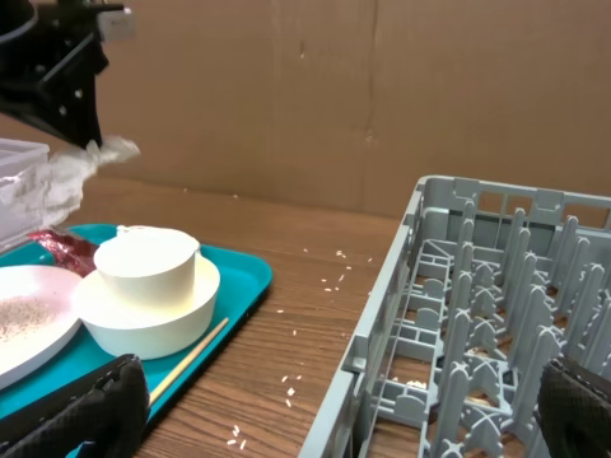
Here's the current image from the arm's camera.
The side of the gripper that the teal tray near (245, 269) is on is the left.
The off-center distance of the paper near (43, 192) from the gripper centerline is 254 mm left.
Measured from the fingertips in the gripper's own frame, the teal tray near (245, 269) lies 113 mm left, 170 mm down and 341 mm forward.
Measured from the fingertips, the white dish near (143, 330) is 270 mm away.
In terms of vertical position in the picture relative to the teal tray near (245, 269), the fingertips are further down.
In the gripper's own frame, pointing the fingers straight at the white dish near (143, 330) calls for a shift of 153 mm left and 131 mm down.
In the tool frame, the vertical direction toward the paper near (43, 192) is down.
